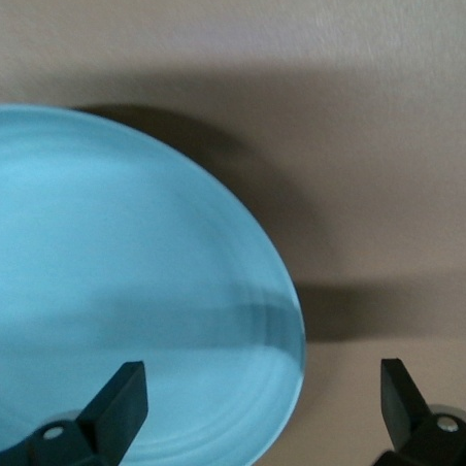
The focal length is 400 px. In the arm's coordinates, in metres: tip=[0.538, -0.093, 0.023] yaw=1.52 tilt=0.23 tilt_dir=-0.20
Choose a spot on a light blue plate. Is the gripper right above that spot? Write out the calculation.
Light blue plate: at (93, 280)
Going straight down, the gripper lands at: (268, 337)
Offset right in the image ≈ -0.080 m
Offset up in the image ≈ 0.025 m
Image right, in the arm's axes = (cos(yaw), sin(yaw)) = (cos(1.52), sin(1.52)) = (0.051, 0.999)
Image up, in the arm's axes = (-sin(yaw), cos(yaw)) = (-0.999, 0.051)
Move = offset right · image right + offset up · image up = -0.080 · (0.051, 0.999) + 0.025 · (-0.999, 0.051) = (-0.029, -0.079) m
Goal = tip + move = (0.538, -0.093) + (-0.029, -0.079) = (0.509, -0.172) m
Distance to move = √((-0.029)² + (-0.079)²) = 0.084 m
Lined up (within 0.02 m)? 0.084 ≥ 0.02, so no
